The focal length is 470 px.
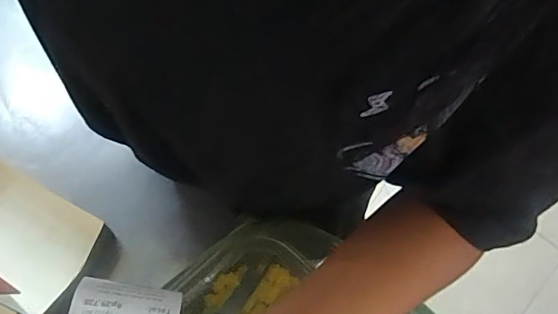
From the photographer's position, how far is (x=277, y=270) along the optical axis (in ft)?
1.480

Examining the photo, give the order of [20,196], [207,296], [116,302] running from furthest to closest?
[20,196] > [207,296] > [116,302]

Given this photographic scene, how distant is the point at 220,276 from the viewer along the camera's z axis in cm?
44.9

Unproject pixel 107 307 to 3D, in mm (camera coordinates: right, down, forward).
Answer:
(-90, 79, 230)

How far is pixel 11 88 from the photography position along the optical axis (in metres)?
0.545

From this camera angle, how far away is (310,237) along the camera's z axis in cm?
44.9

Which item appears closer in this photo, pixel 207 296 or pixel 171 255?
pixel 207 296

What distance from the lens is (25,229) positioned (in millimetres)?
467

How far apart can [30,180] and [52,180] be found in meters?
0.026

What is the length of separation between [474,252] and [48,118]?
469 millimetres

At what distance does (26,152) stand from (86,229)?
148 millimetres

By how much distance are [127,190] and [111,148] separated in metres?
0.054

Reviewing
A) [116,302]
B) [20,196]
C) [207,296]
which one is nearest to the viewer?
[116,302]

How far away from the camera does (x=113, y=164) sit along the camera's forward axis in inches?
20.56

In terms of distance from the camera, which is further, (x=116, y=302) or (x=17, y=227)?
(x=17, y=227)

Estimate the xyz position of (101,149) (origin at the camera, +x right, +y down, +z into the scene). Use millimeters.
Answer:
(-209, -9, 523)

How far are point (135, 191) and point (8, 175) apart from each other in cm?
15.0

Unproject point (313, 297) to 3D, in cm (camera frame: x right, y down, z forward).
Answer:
(1.7, 7.8, 25.9)

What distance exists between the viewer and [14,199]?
1.602 ft

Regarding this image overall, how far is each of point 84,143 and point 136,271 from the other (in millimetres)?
162

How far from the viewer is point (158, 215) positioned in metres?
0.513

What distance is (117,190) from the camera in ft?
1.686
